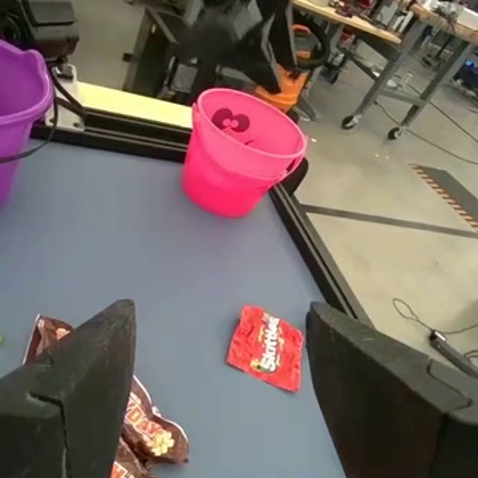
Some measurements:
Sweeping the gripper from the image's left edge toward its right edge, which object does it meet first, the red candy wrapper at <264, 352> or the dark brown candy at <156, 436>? the dark brown candy
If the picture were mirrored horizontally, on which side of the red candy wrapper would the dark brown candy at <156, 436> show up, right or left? right
